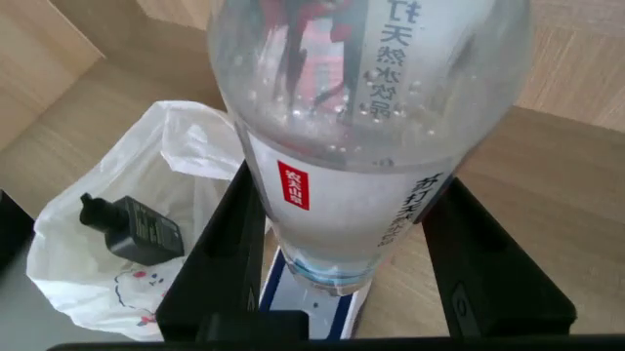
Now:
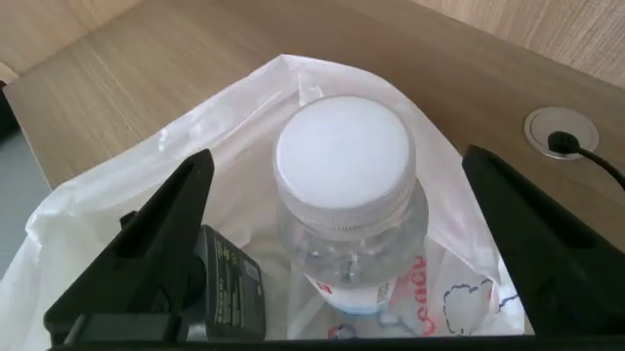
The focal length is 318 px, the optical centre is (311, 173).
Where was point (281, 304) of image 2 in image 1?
[190, 238]
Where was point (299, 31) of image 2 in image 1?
[185, 80]
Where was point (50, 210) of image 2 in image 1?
[45, 216]
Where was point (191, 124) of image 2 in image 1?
[116, 153]
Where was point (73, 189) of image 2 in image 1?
[56, 203]
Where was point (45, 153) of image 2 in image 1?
[29, 203]
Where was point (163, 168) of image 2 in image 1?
[105, 181]
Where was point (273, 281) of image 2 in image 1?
[184, 228]
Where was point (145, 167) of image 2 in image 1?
[95, 183]
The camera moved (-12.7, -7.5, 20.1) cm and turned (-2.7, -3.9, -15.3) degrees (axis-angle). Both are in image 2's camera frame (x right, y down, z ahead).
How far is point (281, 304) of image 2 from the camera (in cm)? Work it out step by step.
In image 1: (190, 238)
Lens distortion: small
With the camera's turn undone = (190, 238) rotated by (2.7, 3.9, 15.3) degrees = (204, 191)
Parallax in y = 191 - 304 = -113 px
Pixels from centre = 191 - 173 = 18 px
Depth = (focal length * move down - pixels from centre * move ahead) / parallax = (318 * (-7.5) - 18 * 20.1) / (-113) = (-2385 - 361.8) / (-113) = -2746.8 / (-113) = 24.3 cm
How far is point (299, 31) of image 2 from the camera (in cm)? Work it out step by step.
In image 1: (185, 80)
Lens distortion: small
With the camera's turn undone = (185, 80) rotated by (2.7, 3.9, 15.3) degrees = (238, 39)
Parallax in x = 238 - 299 = -61 px
Pixels from centre = 238 - 311 = -73 px
Depth = (focal length * move right - pixels from centre * move ahead) / parallax = (318 * (-12.7) - (-73) * 20.1) / (-61) = (-4038.6 - (-1467.3)) / (-61) = -2571.3 / (-61) = 42.2 cm
